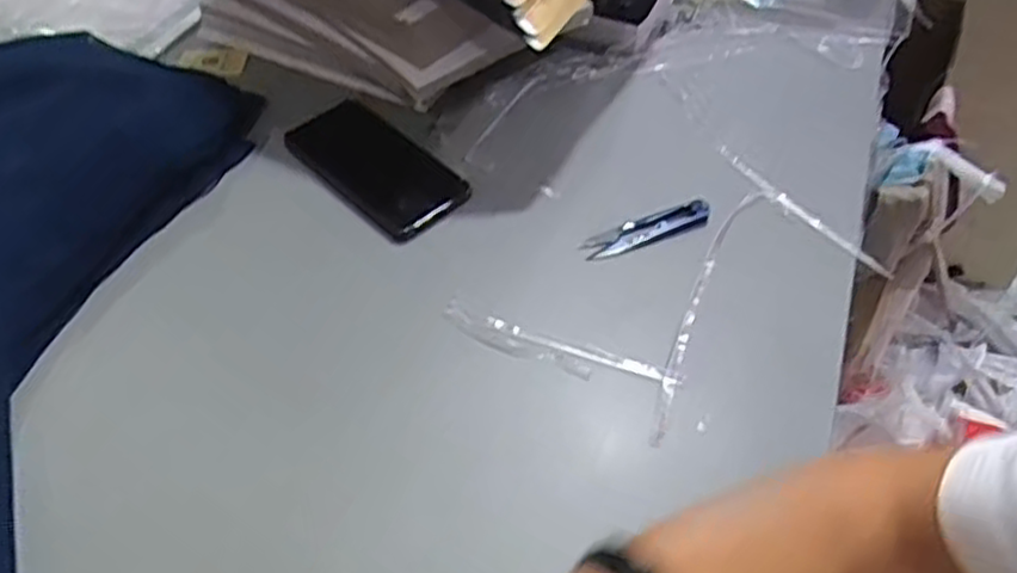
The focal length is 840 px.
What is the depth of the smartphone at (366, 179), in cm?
68.0
